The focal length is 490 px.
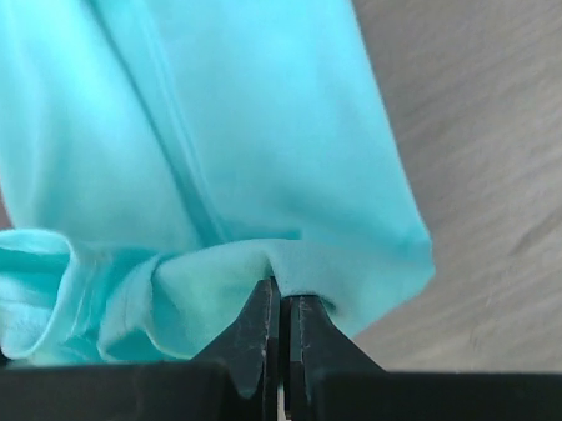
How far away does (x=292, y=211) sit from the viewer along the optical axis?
249 millimetres

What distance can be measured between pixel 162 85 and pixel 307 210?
0.103m

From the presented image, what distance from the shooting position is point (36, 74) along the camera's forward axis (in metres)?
0.280

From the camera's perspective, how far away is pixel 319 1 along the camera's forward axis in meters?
0.245

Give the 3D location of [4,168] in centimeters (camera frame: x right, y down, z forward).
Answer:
(-16.2, -2.5, 29.2)

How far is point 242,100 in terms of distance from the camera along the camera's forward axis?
10.16 inches

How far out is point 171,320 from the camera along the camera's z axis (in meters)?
0.167

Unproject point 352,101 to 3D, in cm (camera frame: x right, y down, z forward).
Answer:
(3.6, -5.4, 24.5)

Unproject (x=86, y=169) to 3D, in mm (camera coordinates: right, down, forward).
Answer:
(-108, -23, 279)

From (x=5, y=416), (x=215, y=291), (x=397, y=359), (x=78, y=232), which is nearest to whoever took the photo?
(x=5, y=416)

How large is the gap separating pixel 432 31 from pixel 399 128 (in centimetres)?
4.8

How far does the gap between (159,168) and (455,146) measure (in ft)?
0.506

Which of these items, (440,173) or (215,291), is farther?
(440,173)

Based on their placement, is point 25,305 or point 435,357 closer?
point 25,305

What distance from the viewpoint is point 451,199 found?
0.795 ft

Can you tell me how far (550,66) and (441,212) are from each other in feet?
0.275

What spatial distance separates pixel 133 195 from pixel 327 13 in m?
0.139

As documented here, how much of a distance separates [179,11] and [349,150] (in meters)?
0.115

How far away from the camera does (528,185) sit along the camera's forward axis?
0.233 meters

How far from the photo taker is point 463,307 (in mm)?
245

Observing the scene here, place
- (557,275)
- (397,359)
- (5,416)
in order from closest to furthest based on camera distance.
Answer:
(5,416) → (557,275) → (397,359)

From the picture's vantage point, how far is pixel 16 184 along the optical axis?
0.950 ft

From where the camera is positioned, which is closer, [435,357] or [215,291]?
[215,291]
